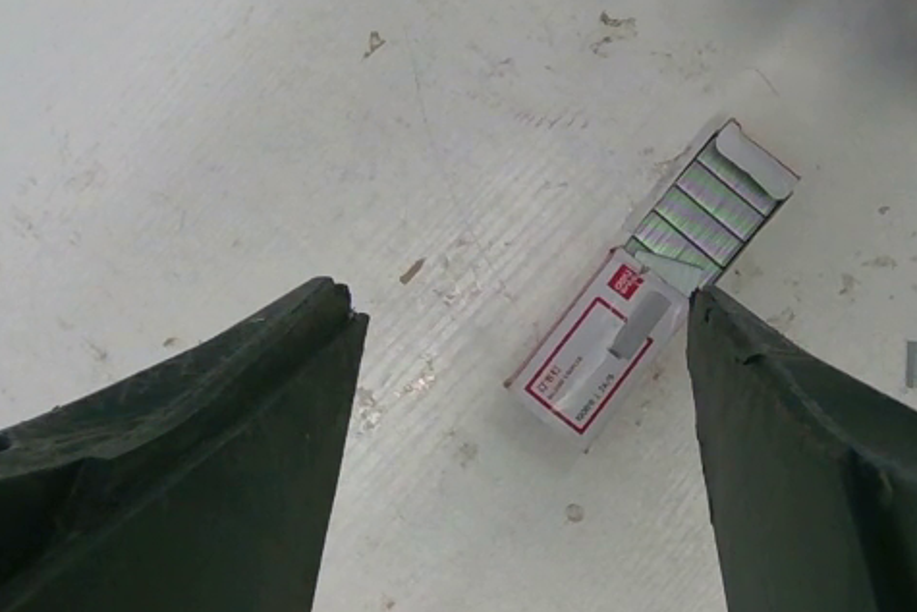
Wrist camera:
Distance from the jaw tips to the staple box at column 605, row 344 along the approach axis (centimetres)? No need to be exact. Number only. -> 7
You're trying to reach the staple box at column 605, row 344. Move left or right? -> right
